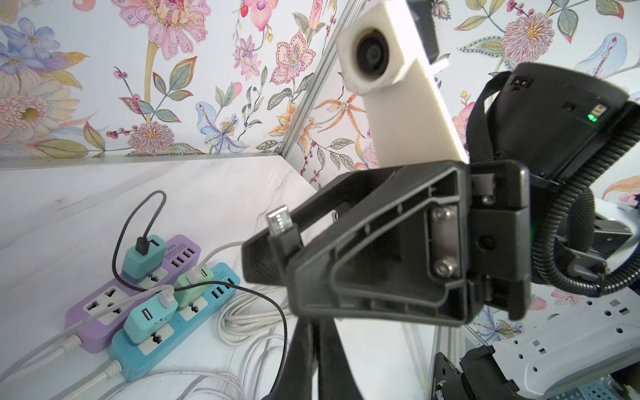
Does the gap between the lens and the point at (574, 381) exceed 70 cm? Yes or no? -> no
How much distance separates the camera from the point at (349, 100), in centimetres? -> 76.7 cm
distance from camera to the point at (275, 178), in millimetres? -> 723 mm
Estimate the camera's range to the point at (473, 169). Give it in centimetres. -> 9.3 cm
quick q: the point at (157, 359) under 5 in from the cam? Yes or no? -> no
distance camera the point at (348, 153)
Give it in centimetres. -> 79.6 cm
